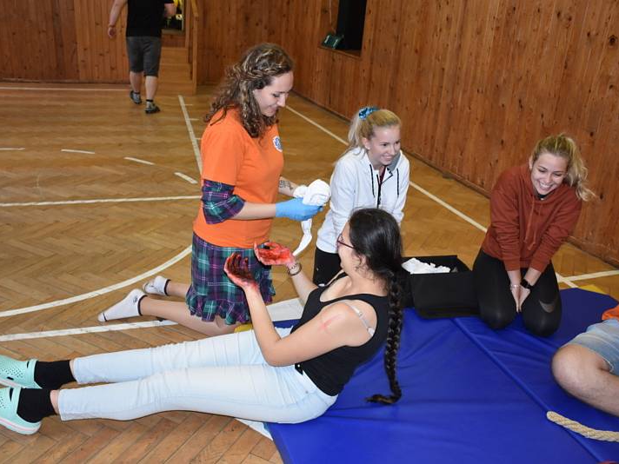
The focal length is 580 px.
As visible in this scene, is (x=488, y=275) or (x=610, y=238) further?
(x=610, y=238)

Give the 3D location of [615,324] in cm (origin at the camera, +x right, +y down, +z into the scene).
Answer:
(146, 44, 279)

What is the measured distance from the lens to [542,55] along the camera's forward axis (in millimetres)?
5041

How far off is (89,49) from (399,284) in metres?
8.87

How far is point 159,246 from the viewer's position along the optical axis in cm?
412

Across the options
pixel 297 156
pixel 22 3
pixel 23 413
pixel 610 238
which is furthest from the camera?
pixel 22 3

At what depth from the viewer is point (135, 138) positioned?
6737 mm

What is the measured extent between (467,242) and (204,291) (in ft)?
8.25

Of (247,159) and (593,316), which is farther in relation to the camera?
(593,316)

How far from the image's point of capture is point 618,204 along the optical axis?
4.47 m

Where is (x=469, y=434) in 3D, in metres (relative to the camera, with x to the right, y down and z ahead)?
(0.67, 0.84, 2.43)

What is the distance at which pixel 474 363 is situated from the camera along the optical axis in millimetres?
2899

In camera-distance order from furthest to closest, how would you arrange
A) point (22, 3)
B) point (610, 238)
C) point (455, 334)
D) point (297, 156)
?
point (22, 3)
point (297, 156)
point (610, 238)
point (455, 334)

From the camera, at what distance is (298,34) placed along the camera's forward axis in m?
9.81

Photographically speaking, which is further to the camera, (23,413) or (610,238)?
(610,238)

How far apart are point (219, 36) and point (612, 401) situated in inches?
355

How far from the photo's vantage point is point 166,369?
2.38 m

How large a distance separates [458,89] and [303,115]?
3143 millimetres

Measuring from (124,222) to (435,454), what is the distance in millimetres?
3039

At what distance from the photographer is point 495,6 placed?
5.53 metres

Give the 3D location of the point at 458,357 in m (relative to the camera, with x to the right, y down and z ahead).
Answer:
(0.75, 0.63, 2.94)

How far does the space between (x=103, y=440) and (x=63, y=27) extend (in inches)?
332

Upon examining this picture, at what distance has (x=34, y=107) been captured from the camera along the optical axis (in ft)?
25.3
